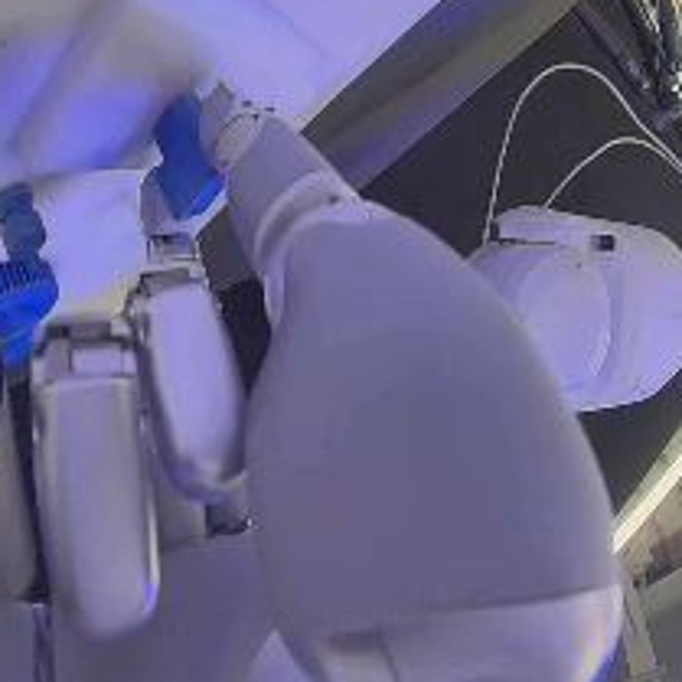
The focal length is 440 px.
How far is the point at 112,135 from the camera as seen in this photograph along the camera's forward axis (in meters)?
0.11

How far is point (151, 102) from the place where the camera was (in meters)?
0.11

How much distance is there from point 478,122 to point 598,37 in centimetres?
22.7

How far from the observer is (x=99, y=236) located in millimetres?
177

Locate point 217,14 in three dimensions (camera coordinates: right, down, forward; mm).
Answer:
(-32, -70, 101)

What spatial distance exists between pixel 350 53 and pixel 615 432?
1226 mm

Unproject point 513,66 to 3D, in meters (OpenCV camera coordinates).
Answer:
(0.263, -0.311, 0.571)

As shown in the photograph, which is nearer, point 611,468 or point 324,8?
point 324,8

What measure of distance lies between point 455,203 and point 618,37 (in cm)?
36.0

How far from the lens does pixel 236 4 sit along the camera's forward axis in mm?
104

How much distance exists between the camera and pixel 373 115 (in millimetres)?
320

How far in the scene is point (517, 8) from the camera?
31.0cm

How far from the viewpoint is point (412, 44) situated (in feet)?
0.76

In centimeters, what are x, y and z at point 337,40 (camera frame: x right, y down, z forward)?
(0.1, -9.4, 15.6)

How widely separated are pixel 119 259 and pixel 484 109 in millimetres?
558

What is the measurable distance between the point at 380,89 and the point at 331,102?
0.06m

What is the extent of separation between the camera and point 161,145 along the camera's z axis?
0.12 meters

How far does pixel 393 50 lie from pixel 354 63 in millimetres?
36

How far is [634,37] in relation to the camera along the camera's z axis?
58.1 centimetres
